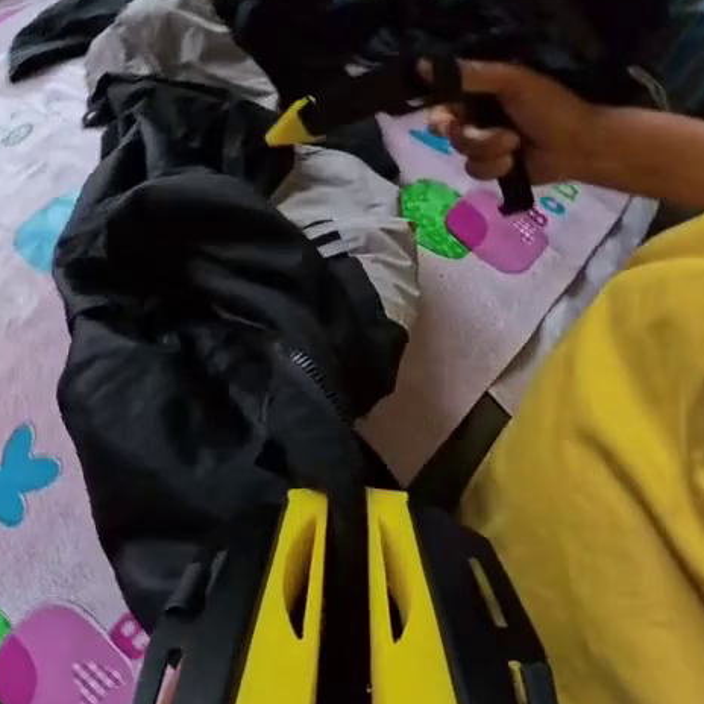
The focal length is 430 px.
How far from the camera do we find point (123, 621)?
10.57 inches

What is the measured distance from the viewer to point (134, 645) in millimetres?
259

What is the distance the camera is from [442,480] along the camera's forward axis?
0.39 meters

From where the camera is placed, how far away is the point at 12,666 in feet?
0.73

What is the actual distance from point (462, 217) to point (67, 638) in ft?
2.05

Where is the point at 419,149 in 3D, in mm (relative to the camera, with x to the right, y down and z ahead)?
(95, -297, 605)

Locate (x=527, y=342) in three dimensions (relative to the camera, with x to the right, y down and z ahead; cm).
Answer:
(20.0, -2.0, 48.1)

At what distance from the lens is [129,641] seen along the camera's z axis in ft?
0.86

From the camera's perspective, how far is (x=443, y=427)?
1.358 feet

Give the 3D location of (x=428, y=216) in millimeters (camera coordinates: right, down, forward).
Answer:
(94, -173, 538)

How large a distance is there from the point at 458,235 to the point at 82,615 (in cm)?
56.8

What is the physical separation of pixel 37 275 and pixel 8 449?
0.673 feet

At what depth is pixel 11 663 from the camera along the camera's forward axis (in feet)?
0.74

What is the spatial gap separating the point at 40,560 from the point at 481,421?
17.56 inches

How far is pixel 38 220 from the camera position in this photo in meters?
0.46

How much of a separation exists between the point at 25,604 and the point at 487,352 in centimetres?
52.0

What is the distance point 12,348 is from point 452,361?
1.513ft

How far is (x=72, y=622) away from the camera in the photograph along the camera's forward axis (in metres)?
0.26
